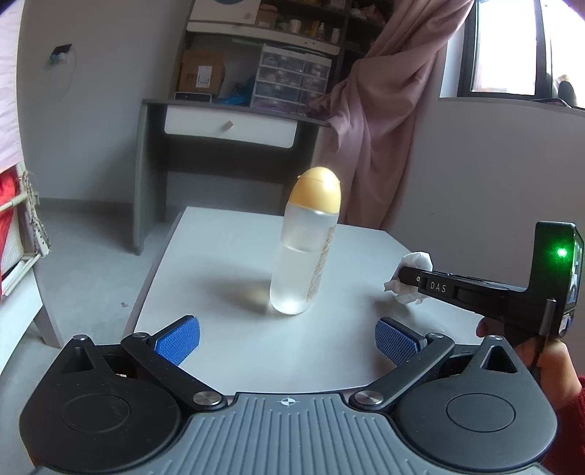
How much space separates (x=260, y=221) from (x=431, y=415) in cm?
44.2

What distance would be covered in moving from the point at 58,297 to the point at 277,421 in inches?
47.50

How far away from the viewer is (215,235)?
1.260ft

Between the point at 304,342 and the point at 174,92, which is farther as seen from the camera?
the point at 174,92

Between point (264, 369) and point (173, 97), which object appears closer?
point (264, 369)

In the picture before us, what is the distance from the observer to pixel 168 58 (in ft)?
4.00

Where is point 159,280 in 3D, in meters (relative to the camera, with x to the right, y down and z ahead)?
(-0.136, 0.028, 0.260)

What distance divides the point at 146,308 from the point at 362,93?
50.11 inches

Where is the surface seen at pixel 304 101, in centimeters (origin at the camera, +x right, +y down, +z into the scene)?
(6.5, -80.1, 129.5)

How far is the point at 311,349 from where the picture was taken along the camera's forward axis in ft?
0.71

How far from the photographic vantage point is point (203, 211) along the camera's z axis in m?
0.47

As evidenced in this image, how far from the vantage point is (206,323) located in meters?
0.22

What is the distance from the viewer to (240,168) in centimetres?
162.4

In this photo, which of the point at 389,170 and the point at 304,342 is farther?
the point at 389,170

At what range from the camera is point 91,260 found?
3.562ft

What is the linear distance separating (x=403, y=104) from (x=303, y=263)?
1112mm

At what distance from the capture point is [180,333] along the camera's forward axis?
0.11 metres

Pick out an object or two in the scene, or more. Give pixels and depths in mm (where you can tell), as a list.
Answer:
- grey table (205, 256): 325 mm
- white tissue wad (418, 260): 281 mm
- clear bottle (302, 252)
- rounded yellow cap (316, 190): 211 mm
